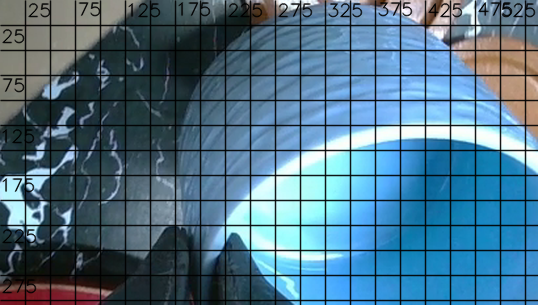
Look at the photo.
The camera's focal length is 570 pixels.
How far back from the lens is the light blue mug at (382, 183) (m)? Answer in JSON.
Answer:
{"answer_m": 0.188}
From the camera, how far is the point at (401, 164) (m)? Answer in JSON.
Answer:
{"answer_m": 0.185}
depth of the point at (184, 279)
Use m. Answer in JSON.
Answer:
{"answer_m": 0.105}
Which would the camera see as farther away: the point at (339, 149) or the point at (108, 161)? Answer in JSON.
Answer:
{"answer": "point at (108, 161)"}
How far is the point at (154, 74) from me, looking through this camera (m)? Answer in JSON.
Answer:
{"answer_m": 0.281}
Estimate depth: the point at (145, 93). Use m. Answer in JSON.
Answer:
{"answer_m": 0.282}
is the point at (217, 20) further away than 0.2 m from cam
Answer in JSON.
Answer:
{"answer": true}
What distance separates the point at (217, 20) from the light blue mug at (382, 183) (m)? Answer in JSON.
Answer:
{"answer_m": 0.134}
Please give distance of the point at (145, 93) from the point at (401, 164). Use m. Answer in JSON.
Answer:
{"answer_m": 0.146}
